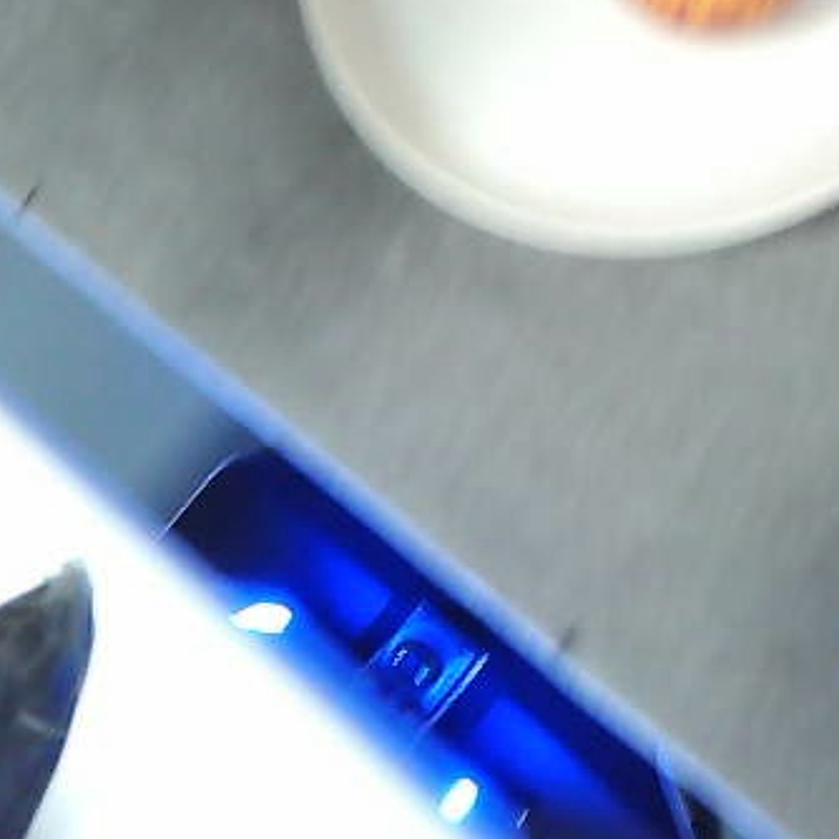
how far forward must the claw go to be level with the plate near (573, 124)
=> 21 centimeters
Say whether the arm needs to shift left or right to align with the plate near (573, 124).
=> Right
